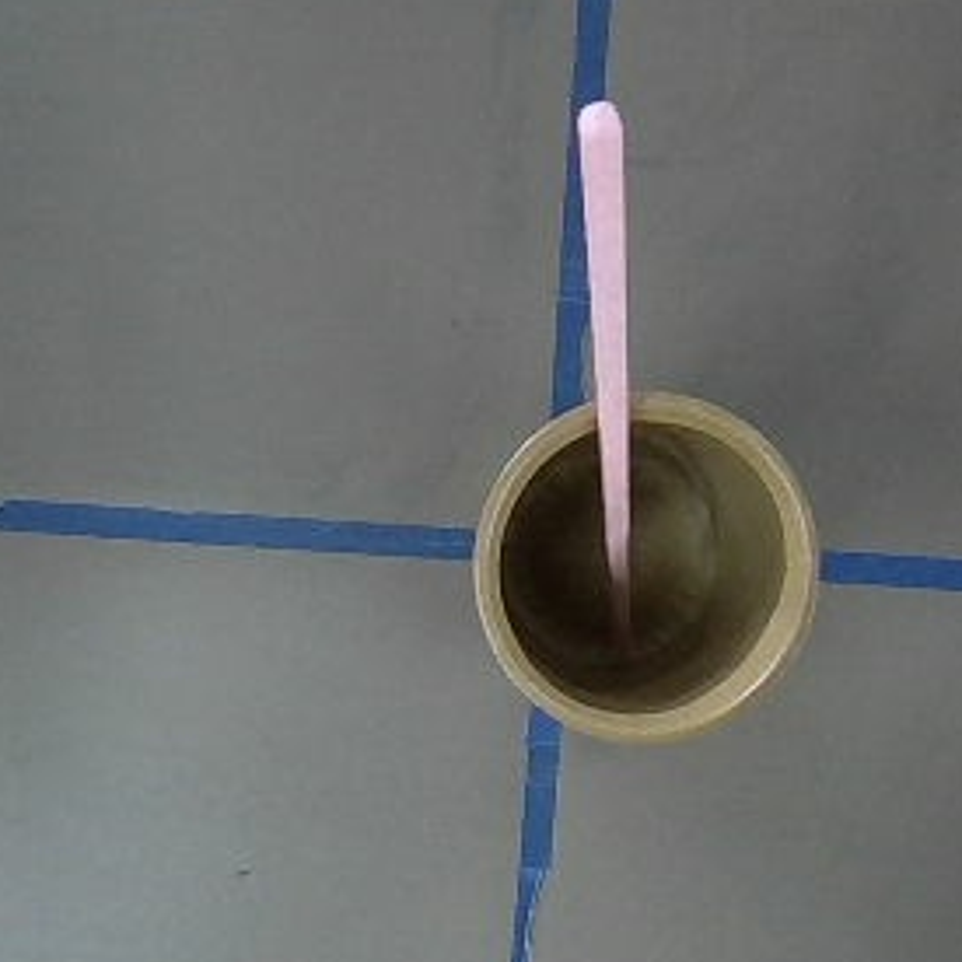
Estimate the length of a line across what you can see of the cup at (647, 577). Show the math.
True span ≈ 8.1 cm
Edges: (647, 393), (647, 739)
Apparent span = 739 - 393 = 346 px
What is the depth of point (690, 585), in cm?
49.1
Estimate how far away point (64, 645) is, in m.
0.51
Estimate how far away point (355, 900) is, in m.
0.52
